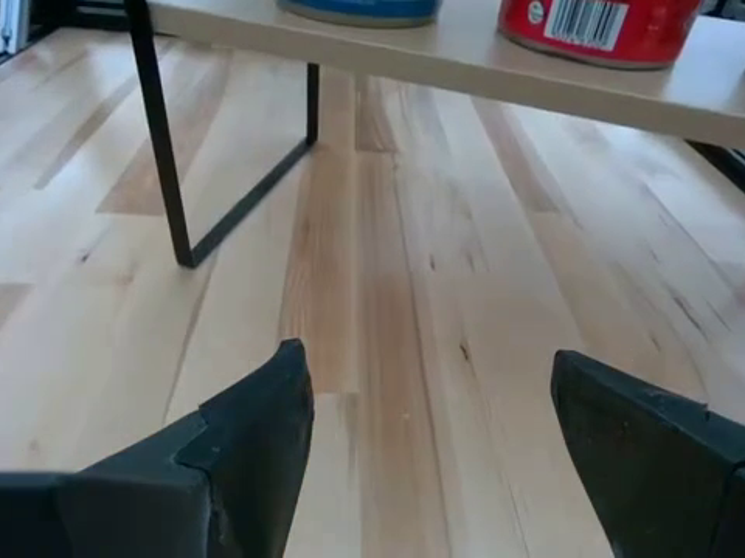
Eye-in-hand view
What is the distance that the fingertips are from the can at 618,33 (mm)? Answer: around 167 mm
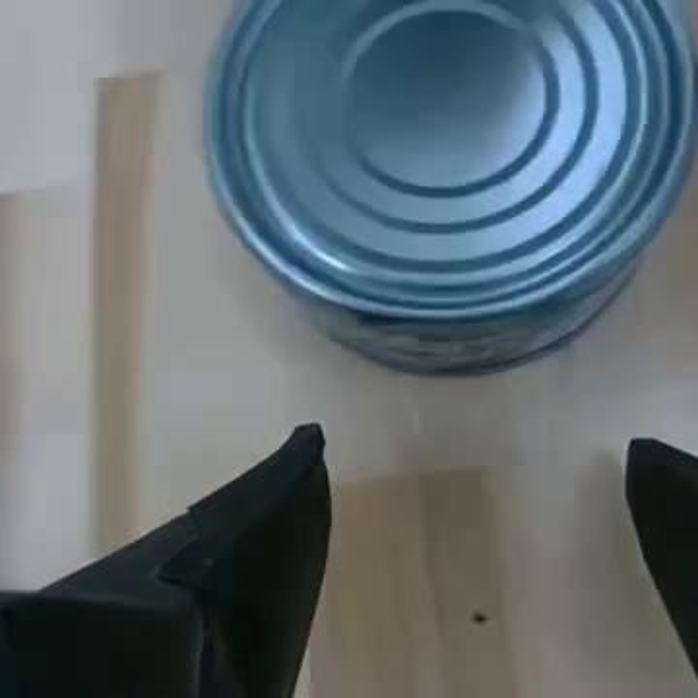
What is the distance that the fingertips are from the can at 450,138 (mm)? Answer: around 54 mm
